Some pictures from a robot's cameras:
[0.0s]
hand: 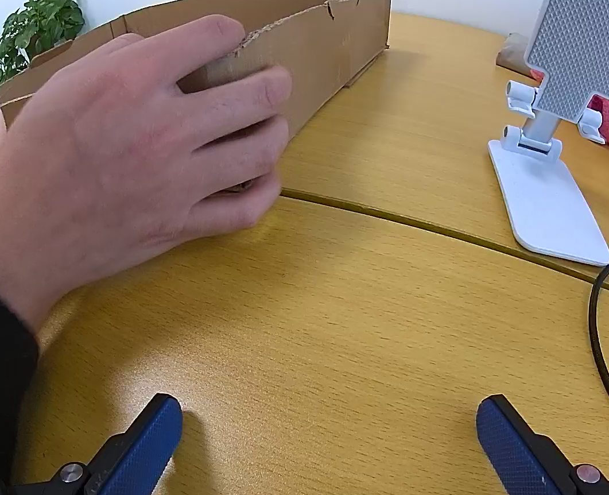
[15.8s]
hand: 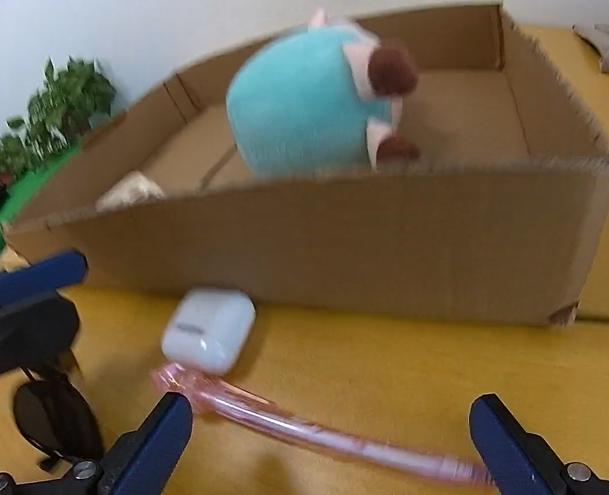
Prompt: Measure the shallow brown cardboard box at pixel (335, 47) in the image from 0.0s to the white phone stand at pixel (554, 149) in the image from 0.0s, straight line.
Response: 18cm

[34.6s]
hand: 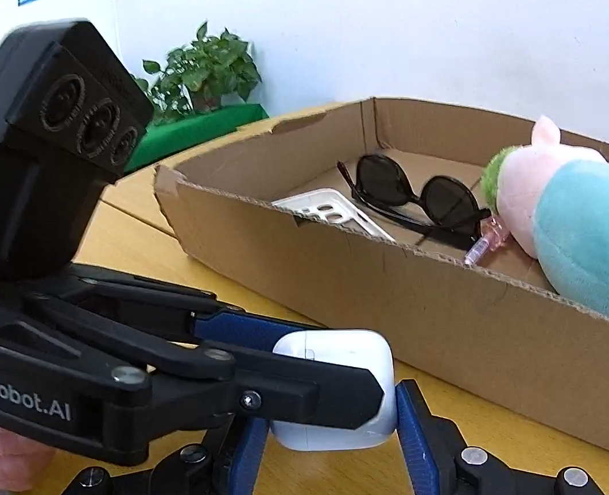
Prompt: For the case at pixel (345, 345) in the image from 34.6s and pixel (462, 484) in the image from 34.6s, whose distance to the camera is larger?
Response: the case at pixel (345, 345) in the image from 34.6s

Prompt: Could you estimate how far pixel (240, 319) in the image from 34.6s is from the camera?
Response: 13cm

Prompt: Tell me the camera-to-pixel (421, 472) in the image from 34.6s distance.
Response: 7cm

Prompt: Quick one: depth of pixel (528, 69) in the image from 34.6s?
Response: 64cm

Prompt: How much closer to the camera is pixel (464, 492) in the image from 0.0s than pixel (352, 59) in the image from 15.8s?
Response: 6cm

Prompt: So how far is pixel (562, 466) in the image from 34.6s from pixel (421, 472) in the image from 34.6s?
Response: 11cm

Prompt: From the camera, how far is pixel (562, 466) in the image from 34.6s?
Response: 11cm

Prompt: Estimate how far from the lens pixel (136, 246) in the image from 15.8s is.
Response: 16cm

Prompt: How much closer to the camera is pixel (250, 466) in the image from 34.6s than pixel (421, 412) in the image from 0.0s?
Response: 3cm

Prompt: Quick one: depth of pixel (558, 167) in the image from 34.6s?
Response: 18cm

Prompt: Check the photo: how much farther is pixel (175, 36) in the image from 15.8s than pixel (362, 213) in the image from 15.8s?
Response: 81cm

